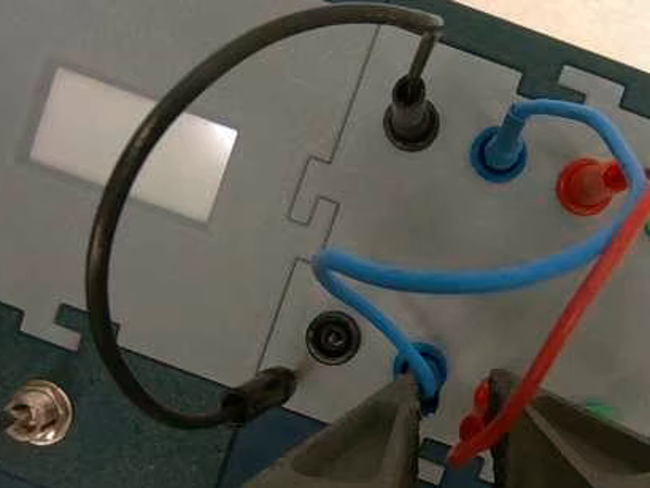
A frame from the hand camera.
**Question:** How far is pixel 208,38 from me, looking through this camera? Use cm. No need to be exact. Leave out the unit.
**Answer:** 18

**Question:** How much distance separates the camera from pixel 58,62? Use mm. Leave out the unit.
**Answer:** 184

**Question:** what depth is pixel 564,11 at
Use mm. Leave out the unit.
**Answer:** 246

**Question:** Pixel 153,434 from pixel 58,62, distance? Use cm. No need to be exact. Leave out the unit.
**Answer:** 10

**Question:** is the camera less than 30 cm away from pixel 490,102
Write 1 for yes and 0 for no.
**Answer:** 1

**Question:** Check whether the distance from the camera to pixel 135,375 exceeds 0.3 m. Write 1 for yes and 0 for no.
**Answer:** 0

